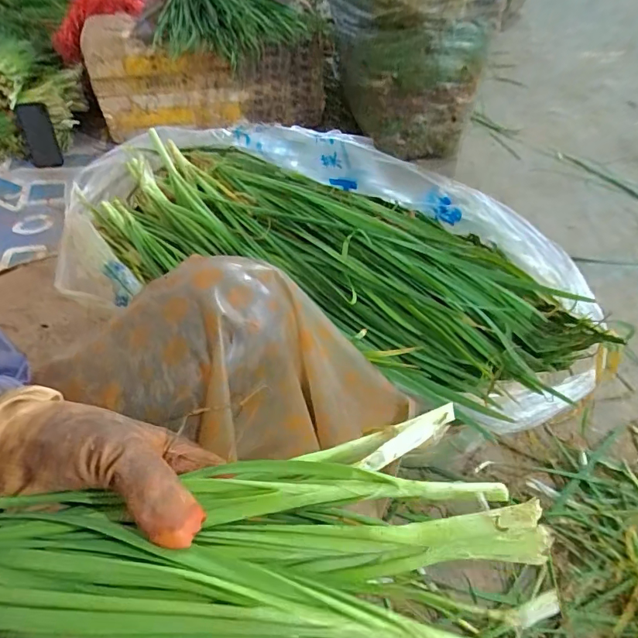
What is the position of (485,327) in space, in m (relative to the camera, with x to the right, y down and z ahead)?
(0.162, 0.009, 0.435)

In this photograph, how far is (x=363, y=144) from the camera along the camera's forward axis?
51.9cm

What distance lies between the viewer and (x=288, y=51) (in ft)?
3.515

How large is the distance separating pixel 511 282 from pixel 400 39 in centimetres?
77.5

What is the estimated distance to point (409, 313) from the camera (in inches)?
18.20

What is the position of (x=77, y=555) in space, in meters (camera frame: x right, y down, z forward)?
(-0.105, 0.103, 0.194)

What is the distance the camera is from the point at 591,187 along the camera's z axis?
1.107 metres

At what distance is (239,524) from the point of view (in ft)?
0.642

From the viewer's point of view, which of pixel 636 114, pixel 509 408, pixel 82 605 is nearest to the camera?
pixel 82 605

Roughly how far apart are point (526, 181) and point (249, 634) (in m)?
1.197

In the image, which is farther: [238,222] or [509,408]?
[238,222]

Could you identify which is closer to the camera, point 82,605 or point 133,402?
point 82,605

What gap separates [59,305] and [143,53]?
0.664 m

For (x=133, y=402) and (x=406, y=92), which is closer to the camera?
(x=133, y=402)

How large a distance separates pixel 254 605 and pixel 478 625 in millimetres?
493

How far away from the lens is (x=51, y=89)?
111.1cm

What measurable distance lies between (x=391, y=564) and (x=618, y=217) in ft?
3.726

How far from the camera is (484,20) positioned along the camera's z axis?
94.6 centimetres

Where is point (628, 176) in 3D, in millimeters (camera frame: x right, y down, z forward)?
(786, -361, 1133)

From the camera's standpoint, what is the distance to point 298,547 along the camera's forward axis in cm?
18.5

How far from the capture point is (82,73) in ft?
3.845

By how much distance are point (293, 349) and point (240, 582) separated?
154mm

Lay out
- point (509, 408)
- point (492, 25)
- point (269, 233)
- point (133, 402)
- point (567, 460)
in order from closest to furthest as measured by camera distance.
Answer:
point (133, 402) → point (509, 408) → point (269, 233) → point (567, 460) → point (492, 25)
